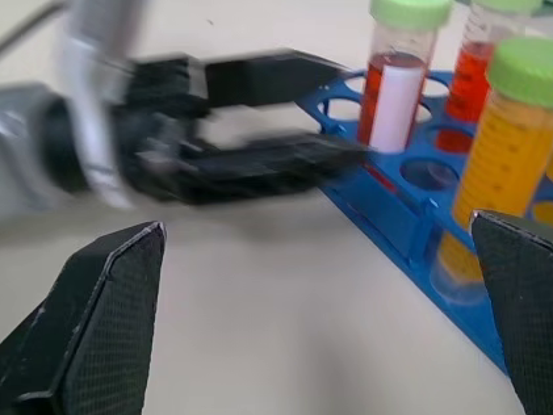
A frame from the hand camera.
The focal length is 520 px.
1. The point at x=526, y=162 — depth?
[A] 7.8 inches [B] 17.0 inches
[A]
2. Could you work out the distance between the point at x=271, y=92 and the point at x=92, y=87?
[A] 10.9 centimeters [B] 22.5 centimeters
[A]
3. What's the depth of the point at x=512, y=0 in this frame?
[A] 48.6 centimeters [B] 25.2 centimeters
[B]
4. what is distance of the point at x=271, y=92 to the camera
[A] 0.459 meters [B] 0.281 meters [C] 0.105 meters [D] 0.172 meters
[B]
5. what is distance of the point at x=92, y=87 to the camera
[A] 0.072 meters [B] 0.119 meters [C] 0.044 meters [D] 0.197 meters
[D]
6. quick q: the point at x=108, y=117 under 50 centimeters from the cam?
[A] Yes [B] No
[A]
